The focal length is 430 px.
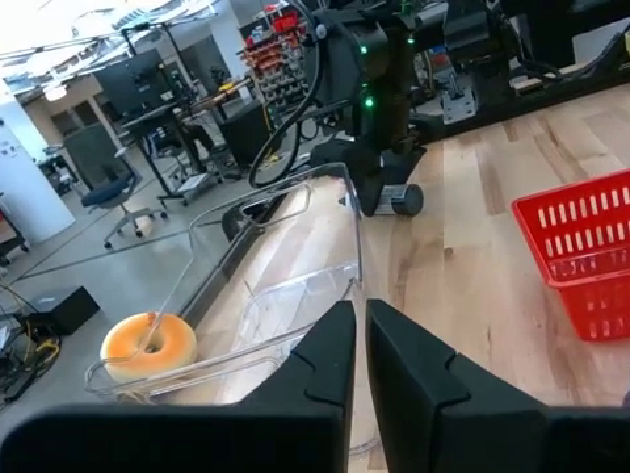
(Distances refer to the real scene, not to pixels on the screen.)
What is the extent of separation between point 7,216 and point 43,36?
1.761 meters

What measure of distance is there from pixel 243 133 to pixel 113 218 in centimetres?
176.5

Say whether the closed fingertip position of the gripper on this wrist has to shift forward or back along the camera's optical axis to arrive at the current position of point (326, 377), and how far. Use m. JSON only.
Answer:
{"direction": "back", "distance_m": 0.044}

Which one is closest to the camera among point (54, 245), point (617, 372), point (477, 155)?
point (617, 372)

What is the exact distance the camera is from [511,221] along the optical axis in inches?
15.77

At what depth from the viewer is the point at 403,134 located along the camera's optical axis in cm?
44.8

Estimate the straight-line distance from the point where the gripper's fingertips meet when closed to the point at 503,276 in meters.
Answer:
0.268

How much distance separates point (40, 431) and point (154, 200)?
16.249 ft

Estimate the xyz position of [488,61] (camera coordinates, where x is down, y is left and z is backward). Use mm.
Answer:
(-255, -253, -613)

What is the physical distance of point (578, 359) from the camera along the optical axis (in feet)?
0.813

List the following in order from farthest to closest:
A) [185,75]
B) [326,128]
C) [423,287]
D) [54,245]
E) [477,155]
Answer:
[54,245], [185,75], [477,155], [326,128], [423,287]

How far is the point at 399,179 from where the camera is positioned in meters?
0.497

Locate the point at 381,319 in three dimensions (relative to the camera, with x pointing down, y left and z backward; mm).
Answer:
(18, -14, -91)

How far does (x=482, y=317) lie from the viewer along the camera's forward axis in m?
0.309

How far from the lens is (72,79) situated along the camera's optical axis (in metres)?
4.268

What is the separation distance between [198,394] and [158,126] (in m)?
4.001

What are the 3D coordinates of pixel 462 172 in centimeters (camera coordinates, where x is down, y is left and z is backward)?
(-8.1, -18.8, -53.7)

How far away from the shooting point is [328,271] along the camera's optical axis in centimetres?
44.9

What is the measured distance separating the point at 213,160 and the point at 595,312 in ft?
14.757

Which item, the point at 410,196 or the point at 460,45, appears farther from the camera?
the point at 460,45

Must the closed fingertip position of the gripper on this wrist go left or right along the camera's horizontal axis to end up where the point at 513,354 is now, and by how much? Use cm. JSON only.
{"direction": "right", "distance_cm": 11.6}

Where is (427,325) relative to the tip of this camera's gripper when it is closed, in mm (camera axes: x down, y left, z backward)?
(48, -74, -215)

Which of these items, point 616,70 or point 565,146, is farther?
point 616,70

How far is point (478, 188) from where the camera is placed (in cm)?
48.1

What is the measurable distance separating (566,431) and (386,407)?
2.04 inches

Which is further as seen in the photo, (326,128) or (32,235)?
(32,235)

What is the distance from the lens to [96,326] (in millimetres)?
2806
